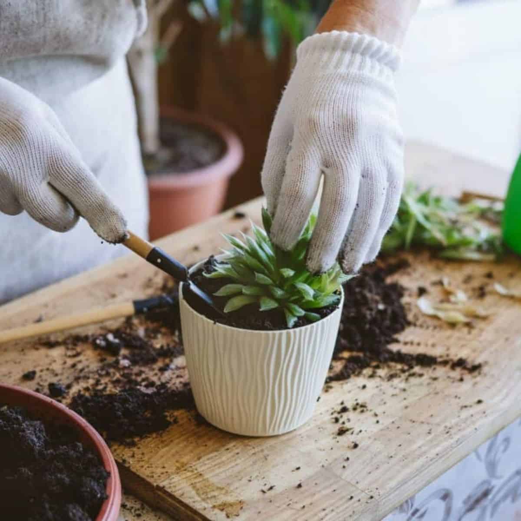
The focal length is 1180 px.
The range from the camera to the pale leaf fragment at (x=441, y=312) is 101.7 centimetres.
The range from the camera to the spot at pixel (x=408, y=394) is 90.4 centimetres.
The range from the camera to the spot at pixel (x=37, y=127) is 83.8 centimetres.
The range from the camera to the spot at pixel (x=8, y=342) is 93.7 centimetres.
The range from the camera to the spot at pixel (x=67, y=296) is 100.2 centimetres.
